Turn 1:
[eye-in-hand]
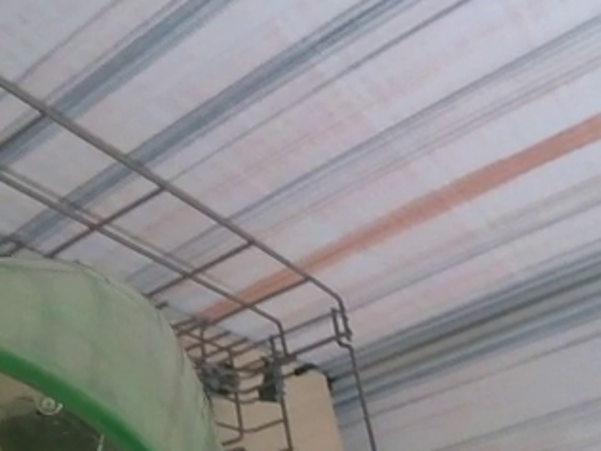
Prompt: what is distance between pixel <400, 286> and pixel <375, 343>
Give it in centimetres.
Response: 15.7 cm

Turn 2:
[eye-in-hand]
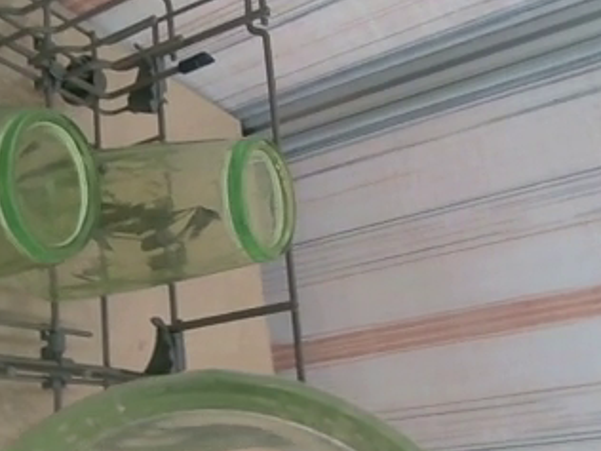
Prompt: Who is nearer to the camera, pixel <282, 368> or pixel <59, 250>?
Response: pixel <59, 250>

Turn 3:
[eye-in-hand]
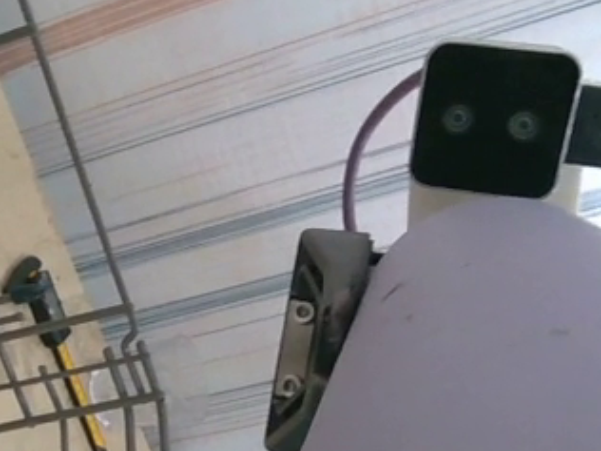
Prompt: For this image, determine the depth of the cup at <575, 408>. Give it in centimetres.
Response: 6.5 cm

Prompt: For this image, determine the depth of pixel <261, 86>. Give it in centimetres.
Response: 71.4 cm

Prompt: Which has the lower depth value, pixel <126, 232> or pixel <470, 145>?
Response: pixel <470, 145>

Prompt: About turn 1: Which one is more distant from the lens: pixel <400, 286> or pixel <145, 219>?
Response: pixel <400, 286>

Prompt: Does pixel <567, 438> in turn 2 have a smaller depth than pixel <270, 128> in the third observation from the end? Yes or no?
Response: no

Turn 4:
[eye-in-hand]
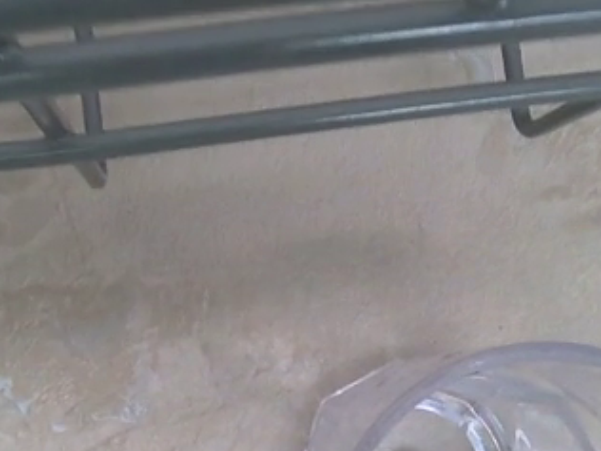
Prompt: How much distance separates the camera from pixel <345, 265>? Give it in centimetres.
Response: 22.1 cm

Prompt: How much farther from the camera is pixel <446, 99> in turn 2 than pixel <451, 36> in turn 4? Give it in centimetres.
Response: 69.5 cm

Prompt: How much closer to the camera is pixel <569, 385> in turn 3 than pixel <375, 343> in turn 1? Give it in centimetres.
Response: 94.3 cm

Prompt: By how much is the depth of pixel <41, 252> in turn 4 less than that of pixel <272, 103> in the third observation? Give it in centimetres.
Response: 51.0 cm

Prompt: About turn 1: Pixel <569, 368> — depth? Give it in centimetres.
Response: 92.6 cm

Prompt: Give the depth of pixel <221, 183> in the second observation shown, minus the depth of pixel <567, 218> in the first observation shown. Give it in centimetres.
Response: -48.9 cm

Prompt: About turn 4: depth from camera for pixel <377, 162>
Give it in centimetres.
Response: 22.6 cm

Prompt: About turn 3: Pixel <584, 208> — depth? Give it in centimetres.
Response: 74.1 cm

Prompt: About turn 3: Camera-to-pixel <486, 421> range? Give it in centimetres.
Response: 6.9 cm

